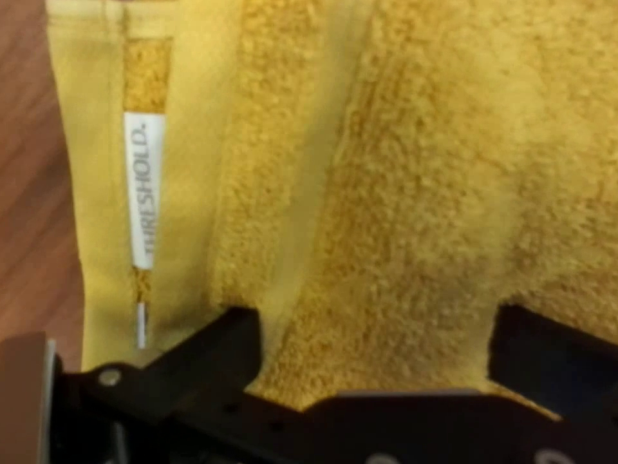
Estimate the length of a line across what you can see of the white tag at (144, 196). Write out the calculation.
Actual span ≈ 4.4 cm
Edge pixels: (144, 113), (144, 269)
Apparent span = 269 - 113 = 156 px
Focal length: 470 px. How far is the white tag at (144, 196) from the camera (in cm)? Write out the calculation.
Depth = focal length × actual span / apparent span = 470 × 4.4 / 156 = 13.3 cm
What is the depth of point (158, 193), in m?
0.13
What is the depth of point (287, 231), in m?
0.14
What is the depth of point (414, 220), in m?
0.13
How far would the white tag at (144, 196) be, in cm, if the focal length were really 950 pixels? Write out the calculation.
Depth = focal length × actual span / apparent span = 950 × 4.4 / 156 = 26.8 cm
